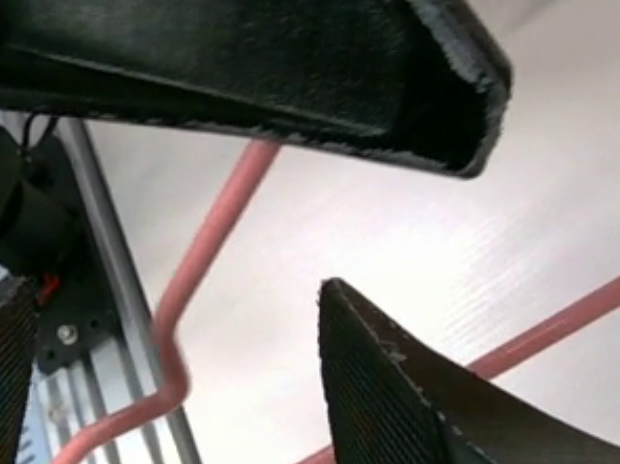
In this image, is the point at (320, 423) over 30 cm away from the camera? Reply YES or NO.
YES
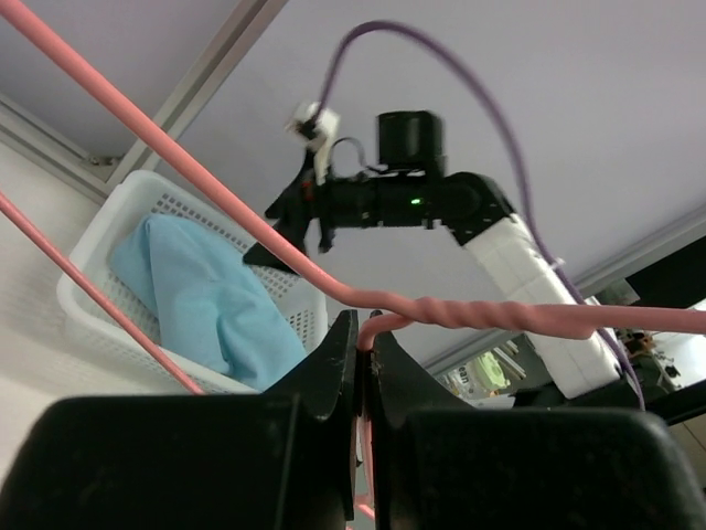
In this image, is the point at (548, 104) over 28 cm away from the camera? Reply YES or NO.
YES
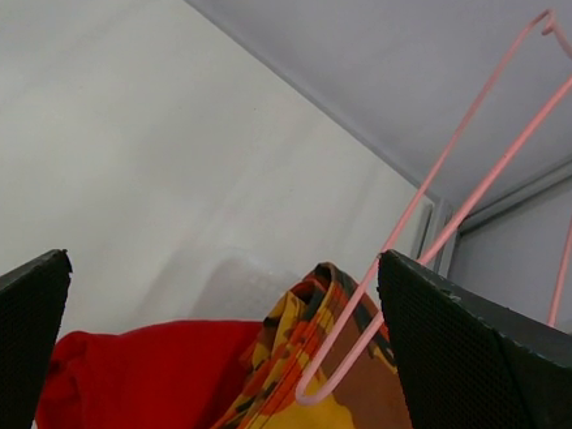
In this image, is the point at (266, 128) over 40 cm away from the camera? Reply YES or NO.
YES
